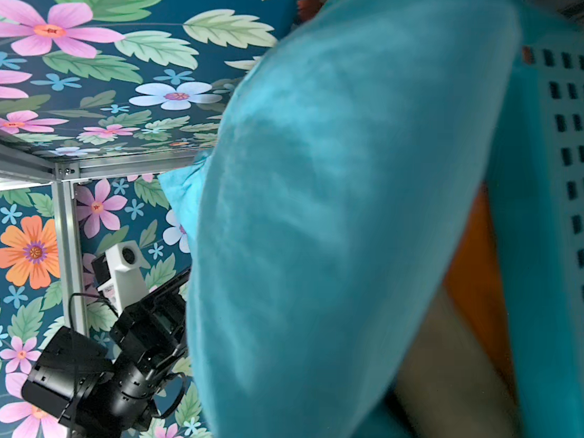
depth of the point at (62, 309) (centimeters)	63.1
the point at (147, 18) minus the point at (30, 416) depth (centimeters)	-44.3
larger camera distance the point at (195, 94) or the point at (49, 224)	point at (49, 224)
